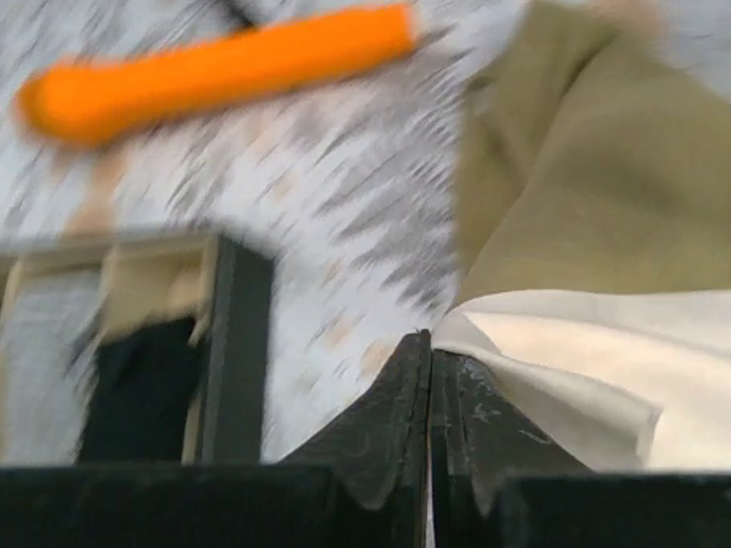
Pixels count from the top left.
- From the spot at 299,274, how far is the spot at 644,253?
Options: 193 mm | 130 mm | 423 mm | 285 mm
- 193 mm
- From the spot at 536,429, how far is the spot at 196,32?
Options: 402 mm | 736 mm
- 402 mm
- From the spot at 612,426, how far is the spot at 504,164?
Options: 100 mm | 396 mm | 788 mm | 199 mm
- 199 mm
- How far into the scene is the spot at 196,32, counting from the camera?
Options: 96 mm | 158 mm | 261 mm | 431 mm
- 431 mm
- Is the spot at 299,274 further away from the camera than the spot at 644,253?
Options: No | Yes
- Yes
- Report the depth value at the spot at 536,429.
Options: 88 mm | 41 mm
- 88 mm
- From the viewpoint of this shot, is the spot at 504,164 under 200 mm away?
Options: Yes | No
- No
